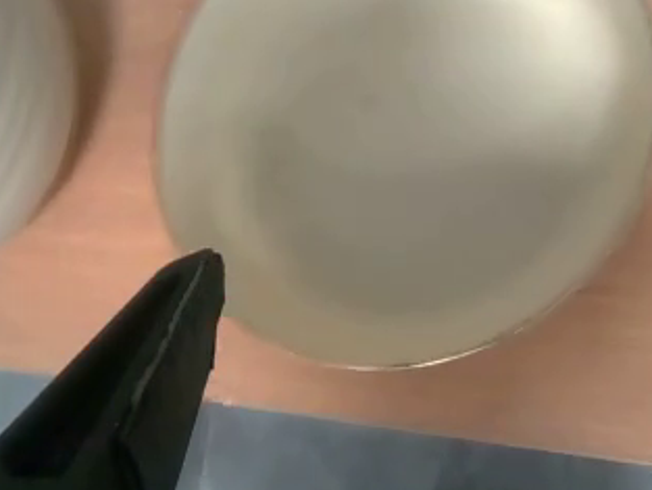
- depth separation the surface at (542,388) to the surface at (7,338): 10cm.
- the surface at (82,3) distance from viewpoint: 30cm.
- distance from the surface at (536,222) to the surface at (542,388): 5cm.
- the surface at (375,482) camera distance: 96cm.
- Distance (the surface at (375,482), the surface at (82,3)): 81cm.
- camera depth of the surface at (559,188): 20cm.
